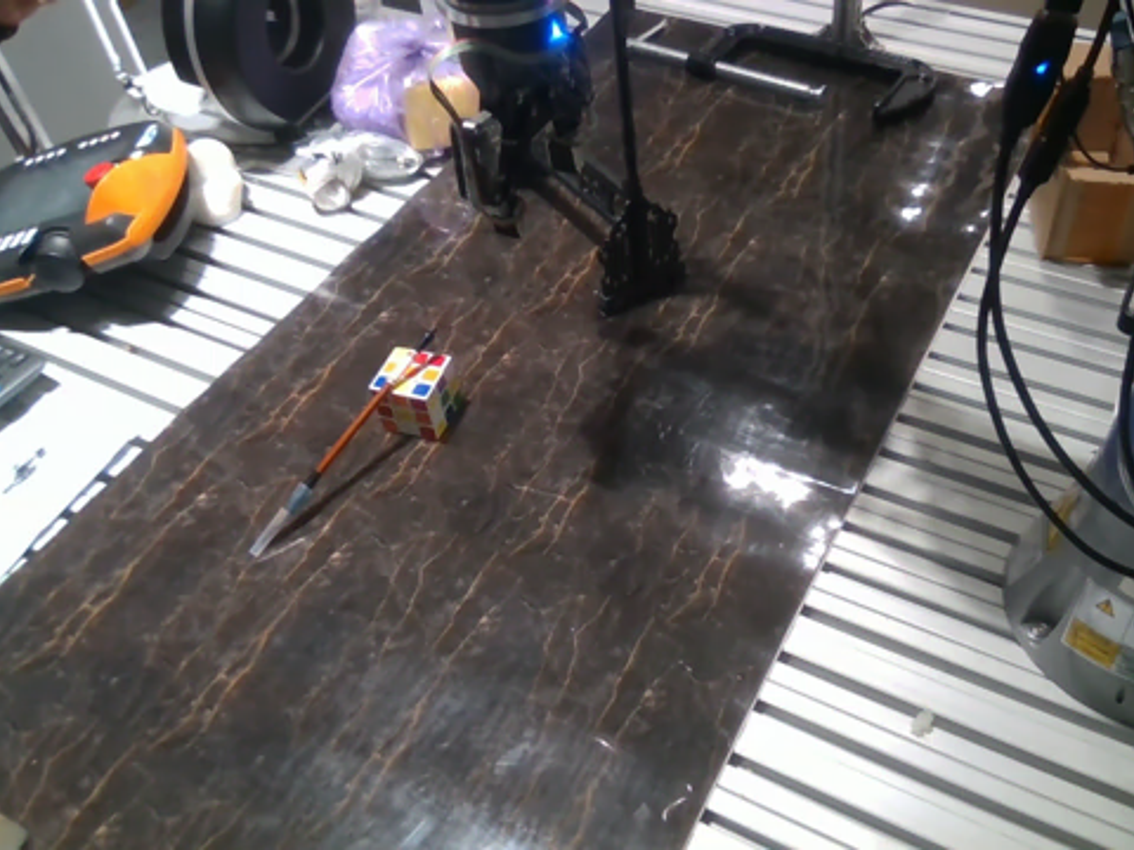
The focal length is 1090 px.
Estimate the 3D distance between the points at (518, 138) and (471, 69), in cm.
5.6
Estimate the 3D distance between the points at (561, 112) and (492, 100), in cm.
7.3
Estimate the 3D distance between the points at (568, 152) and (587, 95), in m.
0.05
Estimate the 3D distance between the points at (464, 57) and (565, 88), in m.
0.12
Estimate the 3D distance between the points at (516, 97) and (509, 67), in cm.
3.4
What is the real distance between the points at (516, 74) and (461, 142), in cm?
5.8
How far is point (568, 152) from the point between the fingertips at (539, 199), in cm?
4.6
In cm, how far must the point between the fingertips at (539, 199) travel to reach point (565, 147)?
4.7
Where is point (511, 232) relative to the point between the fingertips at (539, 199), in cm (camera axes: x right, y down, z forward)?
-1.6, 3.1, -3.4
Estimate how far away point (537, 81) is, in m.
0.72
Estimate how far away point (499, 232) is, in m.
0.80
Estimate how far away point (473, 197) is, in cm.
75.3
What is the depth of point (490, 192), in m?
0.75
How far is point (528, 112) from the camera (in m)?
0.75
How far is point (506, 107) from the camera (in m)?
0.73
